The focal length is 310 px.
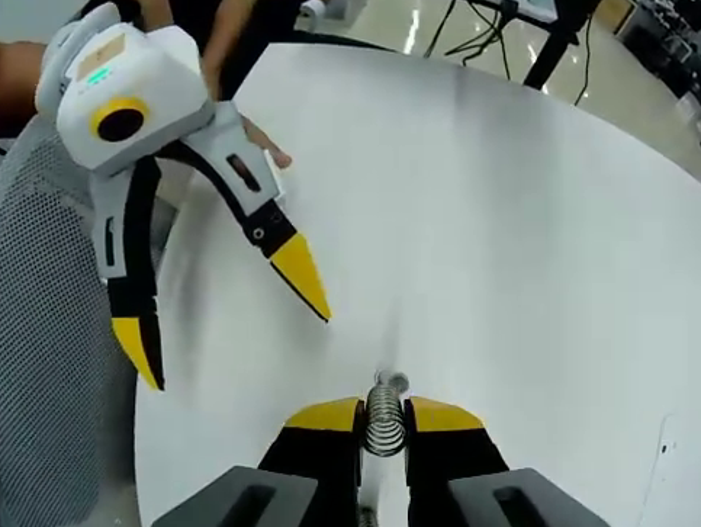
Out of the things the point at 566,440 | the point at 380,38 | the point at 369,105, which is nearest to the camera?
the point at 566,440

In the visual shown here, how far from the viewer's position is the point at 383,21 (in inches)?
65.29

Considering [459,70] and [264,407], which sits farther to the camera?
[459,70]

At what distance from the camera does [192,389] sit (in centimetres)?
20.6

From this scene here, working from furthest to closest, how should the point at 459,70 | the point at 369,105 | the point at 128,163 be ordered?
the point at 459,70, the point at 369,105, the point at 128,163

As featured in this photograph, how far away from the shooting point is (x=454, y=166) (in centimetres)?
27.9

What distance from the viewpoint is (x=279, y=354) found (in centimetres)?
21.9

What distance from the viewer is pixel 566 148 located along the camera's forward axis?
300mm

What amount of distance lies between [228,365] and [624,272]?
1.351ft

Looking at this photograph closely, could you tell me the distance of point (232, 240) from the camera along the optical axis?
0.248m

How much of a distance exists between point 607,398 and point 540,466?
10.1 centimetres

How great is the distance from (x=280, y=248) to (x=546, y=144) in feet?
1.108

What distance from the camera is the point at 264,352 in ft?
0.718

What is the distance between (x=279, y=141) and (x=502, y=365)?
28.8cm

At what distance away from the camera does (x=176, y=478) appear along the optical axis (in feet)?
0.587

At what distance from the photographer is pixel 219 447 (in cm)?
19.2

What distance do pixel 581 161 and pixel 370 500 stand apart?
43.1cm

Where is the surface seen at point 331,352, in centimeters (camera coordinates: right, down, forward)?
(-1.4, 6.5, 22.0)

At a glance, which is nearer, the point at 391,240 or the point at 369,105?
the point at 391,240

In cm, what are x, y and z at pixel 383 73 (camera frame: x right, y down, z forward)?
(3.7, -23.3, 32.4)

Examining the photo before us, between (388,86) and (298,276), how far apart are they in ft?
0.904

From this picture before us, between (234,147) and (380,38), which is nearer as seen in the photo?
(234,147)

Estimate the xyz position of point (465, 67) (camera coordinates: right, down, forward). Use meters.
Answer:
(0.151, -0.270, 0.339)
